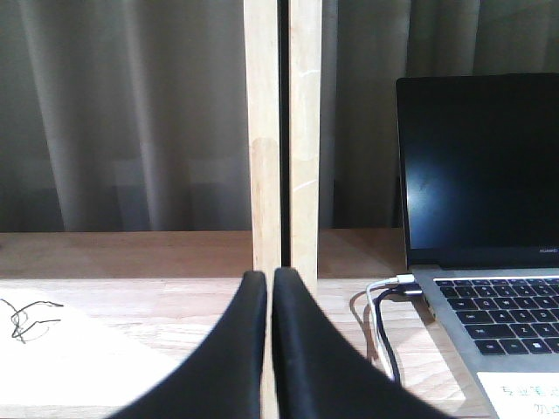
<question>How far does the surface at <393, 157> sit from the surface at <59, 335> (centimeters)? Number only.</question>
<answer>46.7</answer>
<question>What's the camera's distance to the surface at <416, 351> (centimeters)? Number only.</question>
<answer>37.2</answer>
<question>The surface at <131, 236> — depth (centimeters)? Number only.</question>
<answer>62.1</answer>
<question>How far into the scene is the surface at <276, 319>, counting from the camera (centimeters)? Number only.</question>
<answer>9.6</answer>
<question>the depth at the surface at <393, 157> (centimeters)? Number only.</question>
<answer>62.1</answer>
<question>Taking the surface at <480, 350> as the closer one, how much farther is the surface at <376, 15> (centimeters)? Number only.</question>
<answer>22.0</answer>
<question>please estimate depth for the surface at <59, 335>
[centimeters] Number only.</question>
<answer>41.1</answer>
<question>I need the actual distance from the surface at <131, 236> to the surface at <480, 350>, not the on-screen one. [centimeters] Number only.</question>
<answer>46.0</answer>
